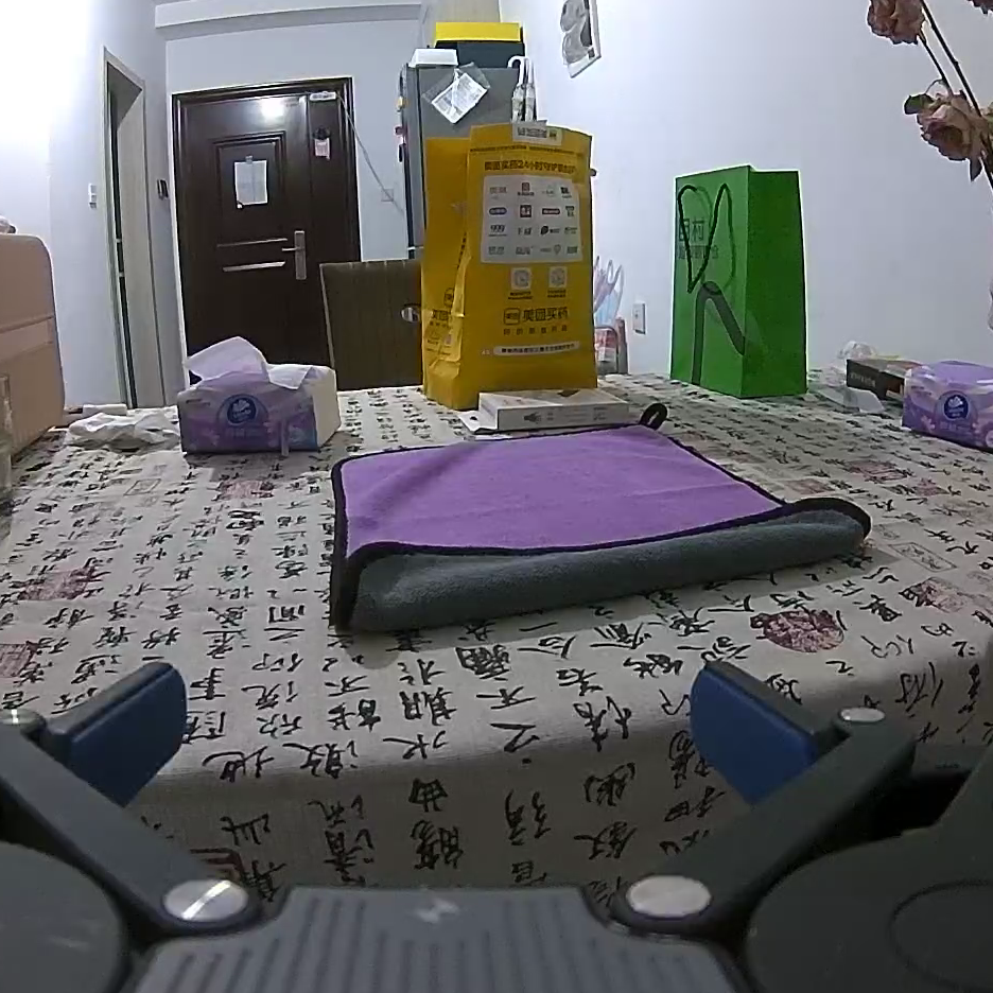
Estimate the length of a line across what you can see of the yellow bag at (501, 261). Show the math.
True size ≈ 19.2 cm
Opposite edges: (422, 264), (593, 258)
Apparent size = sqrt((593 - 422)^2 + (264 - 258)^2) = 171 px
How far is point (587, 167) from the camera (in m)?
0.832
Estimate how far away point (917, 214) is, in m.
1.005
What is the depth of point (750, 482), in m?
0.549
